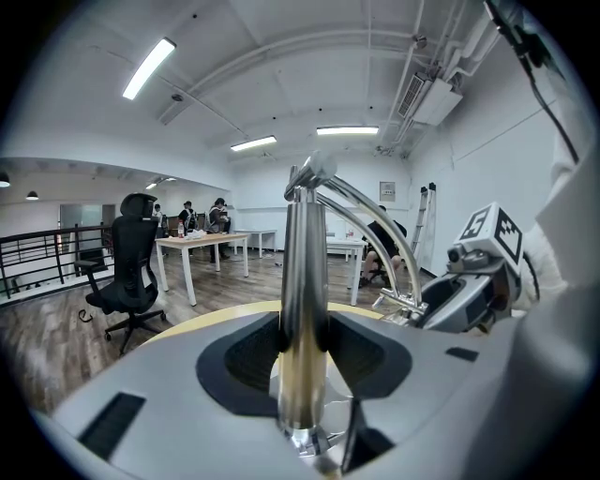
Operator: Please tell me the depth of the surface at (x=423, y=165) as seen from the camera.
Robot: 245.8 cm
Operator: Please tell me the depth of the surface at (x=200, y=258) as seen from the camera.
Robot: 324.2 cm
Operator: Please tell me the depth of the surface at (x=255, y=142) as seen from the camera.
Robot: 270.7 cm
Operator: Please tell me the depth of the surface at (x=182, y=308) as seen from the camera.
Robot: 120.6 cm
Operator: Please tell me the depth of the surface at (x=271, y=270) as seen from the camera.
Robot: 273.3 cm
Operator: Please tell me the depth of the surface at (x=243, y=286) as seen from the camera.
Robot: 195.8 cm
